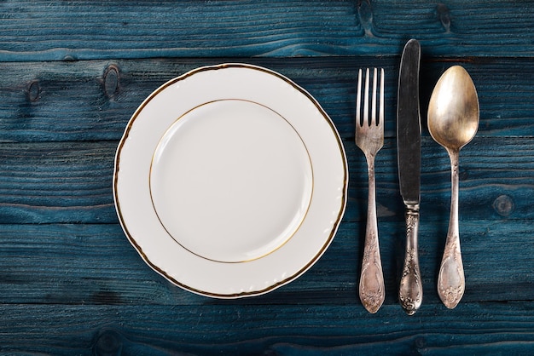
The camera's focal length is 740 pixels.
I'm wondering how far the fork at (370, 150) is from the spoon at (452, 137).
about 7.1 centimeters
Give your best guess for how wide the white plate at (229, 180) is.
about 19.8 centimeters
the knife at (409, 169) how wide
about 1.8 centimeters
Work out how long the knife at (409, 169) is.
about 23.3 centimeters
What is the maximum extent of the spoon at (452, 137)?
about 20.9 centimeters
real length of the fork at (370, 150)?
about 20.9 centimeters
